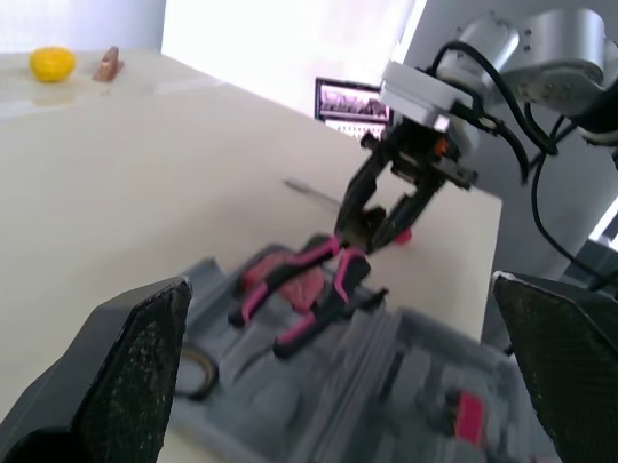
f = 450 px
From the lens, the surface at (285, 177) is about 0.567 meters away.
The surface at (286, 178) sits 0.564 meters from the camera.
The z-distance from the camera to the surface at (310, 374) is 0.293 meters.
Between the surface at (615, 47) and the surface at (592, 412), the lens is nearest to the surface at (592, 412).
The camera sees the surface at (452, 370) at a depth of 0.335 meters.
